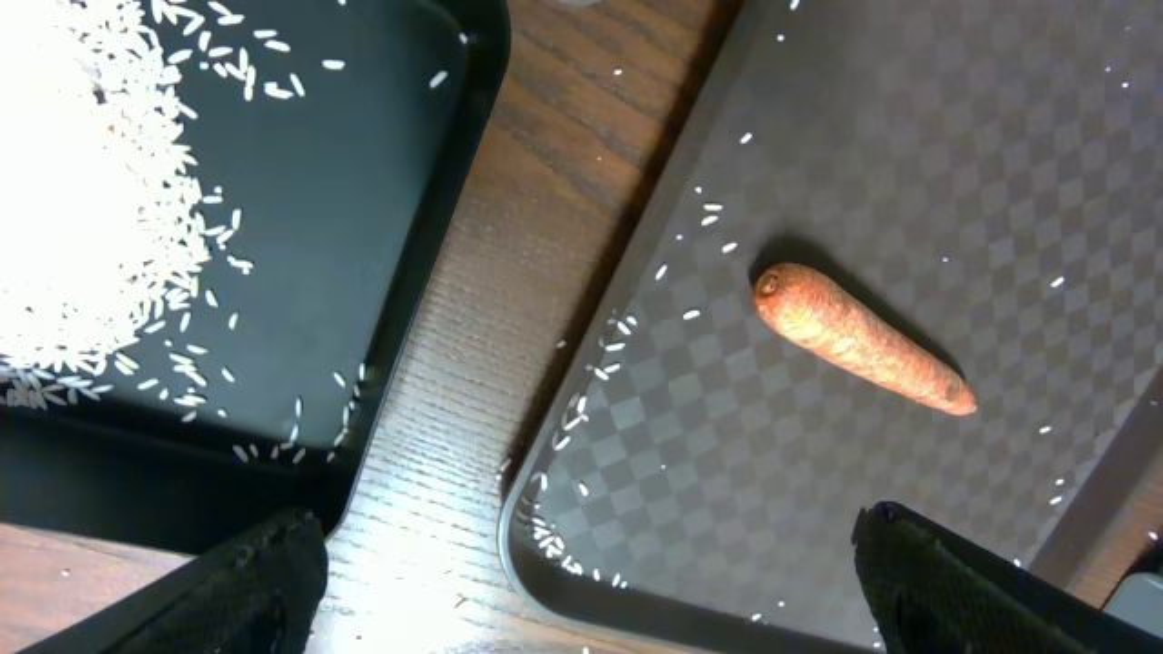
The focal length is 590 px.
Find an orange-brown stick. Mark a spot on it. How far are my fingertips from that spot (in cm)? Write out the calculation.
Where the fingertips would meet: at (579, 536), depth ≈ 9.5 cm
Orange-brown stick: at (813, 315), depth ≈ 21.2 cm
Ahead = object depth - fingertip depth = 21.2 - 9.5 = 11.7 cm
Right of the fingertips ≈ 8.3 cm
Down from the fingertips ≈ -3.8 cm
Distance = sqrt(ahead^2 + right^2 + down^2) = sqrt(11.7^2 + 8.3^2 + (-3.8)^2) = 14.8 cm
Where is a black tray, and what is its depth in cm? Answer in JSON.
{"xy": [337, 162], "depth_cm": 18.7}
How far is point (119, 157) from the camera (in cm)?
17.3
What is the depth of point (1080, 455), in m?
0.296
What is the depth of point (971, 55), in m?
0.223
